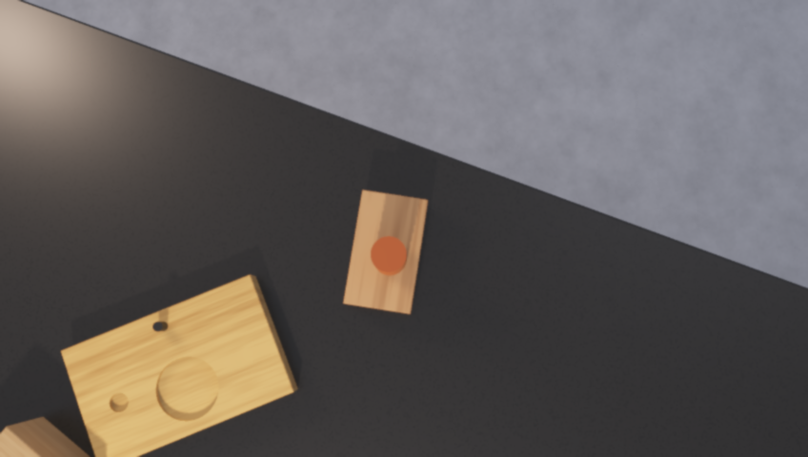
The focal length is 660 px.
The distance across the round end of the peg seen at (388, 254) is 0.8 in.
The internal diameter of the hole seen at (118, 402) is 0.5 in.
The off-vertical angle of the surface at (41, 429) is 0°.
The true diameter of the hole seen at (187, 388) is 1.5 in.
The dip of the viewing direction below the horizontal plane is 82°.
